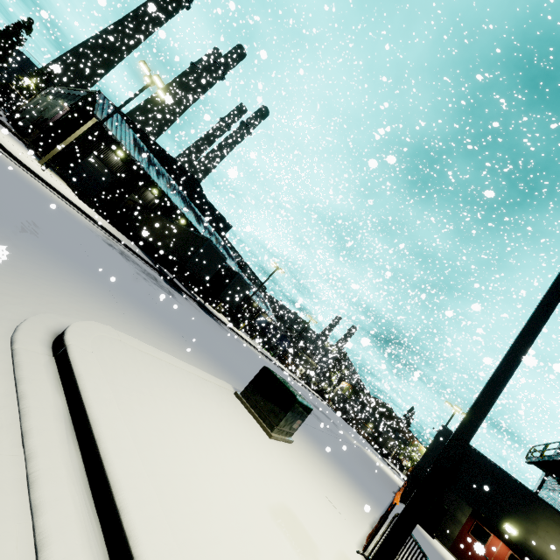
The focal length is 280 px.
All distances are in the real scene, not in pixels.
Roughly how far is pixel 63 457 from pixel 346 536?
16.5 ft

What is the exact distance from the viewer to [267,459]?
5125mm

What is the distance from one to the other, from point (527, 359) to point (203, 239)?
2149 centimetres

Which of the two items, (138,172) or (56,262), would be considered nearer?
(56,262)

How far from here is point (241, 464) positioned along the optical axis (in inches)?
163

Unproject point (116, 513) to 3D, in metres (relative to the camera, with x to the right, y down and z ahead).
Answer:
(-1.19, 1.70, 2.04)

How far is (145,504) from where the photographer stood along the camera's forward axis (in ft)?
7.13

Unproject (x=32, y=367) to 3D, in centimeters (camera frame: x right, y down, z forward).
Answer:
(-252, 90, 285)

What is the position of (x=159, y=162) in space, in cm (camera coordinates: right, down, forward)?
(-1338, -1309, 3114)

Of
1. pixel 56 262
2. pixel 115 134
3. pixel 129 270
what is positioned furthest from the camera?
pixel 115 134

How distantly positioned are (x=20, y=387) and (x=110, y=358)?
49.3 inches

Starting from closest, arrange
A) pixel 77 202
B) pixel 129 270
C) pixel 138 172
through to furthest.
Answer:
1. pixel 129 270
2. pixel 77 202
3. pixel 138 172

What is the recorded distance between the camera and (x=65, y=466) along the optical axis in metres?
2.22

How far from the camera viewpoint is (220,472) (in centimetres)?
353

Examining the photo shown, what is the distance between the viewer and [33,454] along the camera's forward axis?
2.11 m

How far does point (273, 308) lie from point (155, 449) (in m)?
62.5

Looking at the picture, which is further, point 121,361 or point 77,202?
point 77,202

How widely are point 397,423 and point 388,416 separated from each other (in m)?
2.37

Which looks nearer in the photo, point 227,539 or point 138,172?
point 227,539

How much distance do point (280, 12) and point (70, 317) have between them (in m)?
19.9

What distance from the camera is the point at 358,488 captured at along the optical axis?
9367 mm

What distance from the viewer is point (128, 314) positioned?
7.15 m

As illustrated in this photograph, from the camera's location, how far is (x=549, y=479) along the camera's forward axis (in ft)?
80.3
